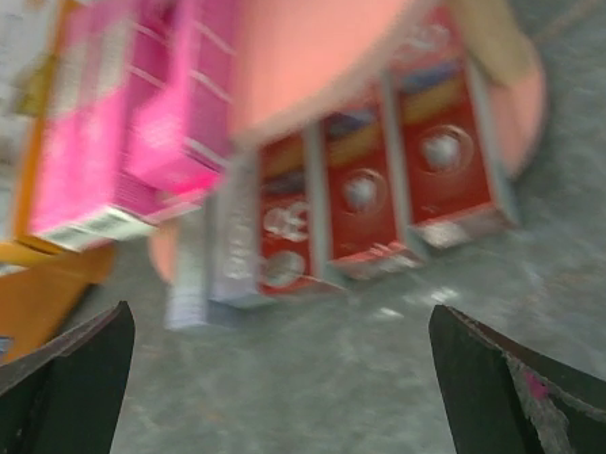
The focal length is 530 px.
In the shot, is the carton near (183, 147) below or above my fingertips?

The carton near (183, 147) appears above the fingertips in the shot.

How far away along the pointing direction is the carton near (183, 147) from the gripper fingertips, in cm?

That'd be 11.1 cm.

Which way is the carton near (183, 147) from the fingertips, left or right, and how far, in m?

Probably 0.045 m left.

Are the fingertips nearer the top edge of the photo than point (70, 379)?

Yes.

